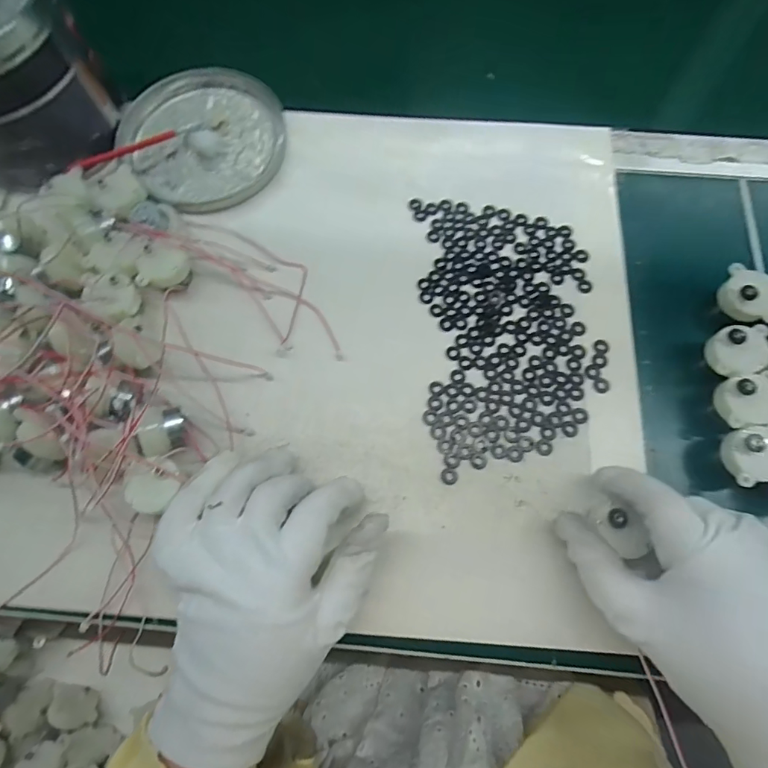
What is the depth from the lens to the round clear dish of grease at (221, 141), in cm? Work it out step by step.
Edges: (114, 140), (286, 140)
Physical size across the view ≈ 13.9 cm
Size in pixels = 286 − 114 = 172 px
Focal length ≈ 450 px
Depth = focal length × physical size ÷ size in pixels = 450 × 13.9 ÷ 172 = 36.4 cm
